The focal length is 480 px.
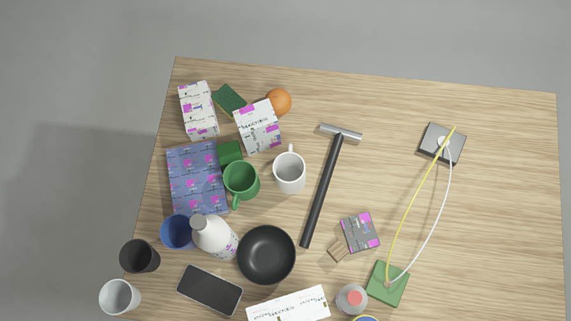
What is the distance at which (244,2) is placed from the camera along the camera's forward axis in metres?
2.122

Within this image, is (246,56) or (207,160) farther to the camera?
(246,56)

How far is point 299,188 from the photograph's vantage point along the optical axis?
3.854 feet

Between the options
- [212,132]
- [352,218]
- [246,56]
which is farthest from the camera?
[246,56]

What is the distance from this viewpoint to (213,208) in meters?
1.178

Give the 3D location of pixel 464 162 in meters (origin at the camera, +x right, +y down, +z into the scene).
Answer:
(0.454, 0.006, 1.210)

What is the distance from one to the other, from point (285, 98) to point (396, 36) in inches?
39.50

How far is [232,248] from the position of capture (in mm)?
1088

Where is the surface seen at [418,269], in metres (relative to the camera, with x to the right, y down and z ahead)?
(0.316, 0.258, 1.132)

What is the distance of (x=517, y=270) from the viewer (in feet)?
3.675

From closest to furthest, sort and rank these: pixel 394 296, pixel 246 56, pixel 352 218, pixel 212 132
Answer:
pixel 394 296 < pixel 352 218 < pixel 212 132 < pixel 246 56

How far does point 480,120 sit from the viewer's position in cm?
124.3

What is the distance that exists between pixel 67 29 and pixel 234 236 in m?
1.546

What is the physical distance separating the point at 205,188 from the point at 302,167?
249 mm

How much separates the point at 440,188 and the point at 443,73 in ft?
3.015

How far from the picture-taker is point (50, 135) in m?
1.962

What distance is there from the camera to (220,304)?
112.2cm

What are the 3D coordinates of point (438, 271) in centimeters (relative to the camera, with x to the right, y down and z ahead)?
(36.2, 26.2, 112.9)

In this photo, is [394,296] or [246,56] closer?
[394,296]

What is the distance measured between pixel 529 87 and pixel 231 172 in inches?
54.15

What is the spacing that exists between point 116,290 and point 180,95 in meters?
0.507

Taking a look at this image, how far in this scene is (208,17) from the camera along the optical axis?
2106 mm

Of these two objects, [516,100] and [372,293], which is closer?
[372,293]
